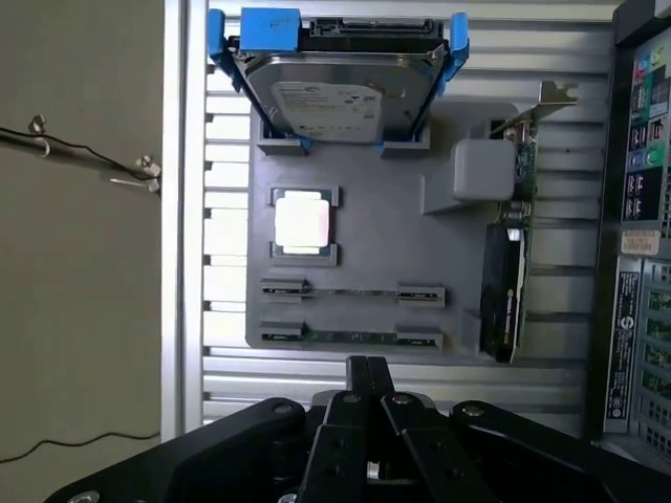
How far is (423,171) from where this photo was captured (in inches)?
13.17

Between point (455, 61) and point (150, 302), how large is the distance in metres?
1.198

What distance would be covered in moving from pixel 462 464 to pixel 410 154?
0.276 metres

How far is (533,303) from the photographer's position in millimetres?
348

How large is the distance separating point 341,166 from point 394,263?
0.298 ft

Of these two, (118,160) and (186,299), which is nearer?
(186,299)

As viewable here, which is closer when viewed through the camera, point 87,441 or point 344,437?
point 344,437

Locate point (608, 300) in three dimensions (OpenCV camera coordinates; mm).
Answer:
(217, 35, 324)

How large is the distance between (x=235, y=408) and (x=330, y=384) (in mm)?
86

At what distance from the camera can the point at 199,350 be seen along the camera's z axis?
14.10 inches

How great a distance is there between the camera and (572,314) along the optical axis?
34.7 centimetres

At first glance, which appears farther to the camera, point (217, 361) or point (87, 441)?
point (87, 441)

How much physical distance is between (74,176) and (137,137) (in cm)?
22.1

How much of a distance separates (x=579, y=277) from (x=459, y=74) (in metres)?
0.197

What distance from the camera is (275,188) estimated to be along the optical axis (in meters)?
0.328

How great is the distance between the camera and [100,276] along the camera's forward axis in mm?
1213

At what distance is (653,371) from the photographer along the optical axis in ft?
0.999

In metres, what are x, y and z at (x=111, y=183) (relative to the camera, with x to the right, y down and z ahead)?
(-0.651, -0.211, 1.195)

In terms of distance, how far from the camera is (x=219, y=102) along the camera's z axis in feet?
1.140

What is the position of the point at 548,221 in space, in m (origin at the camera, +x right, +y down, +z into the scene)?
(0.181, -0.029, 0.346)

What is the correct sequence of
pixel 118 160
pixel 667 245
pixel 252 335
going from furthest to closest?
pixel 118 160, pixel 252 335, pixel 667 245

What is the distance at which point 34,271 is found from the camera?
1.229 metres

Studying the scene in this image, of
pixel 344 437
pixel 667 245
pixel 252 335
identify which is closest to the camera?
pixel 344 437
